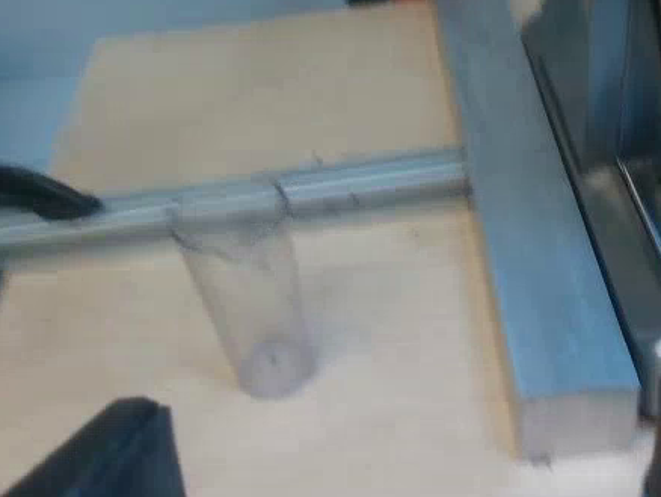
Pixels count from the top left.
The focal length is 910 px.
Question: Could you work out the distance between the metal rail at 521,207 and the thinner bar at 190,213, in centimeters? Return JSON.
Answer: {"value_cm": 16.7}

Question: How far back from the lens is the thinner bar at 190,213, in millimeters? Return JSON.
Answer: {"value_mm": 415}

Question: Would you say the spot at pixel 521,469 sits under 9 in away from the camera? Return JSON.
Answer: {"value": false}

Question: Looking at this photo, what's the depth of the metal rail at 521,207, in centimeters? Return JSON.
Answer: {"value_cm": 46.2}

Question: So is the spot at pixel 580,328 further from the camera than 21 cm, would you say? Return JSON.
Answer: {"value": true}

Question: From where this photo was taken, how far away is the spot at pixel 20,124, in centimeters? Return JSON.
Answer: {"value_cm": 127.5}

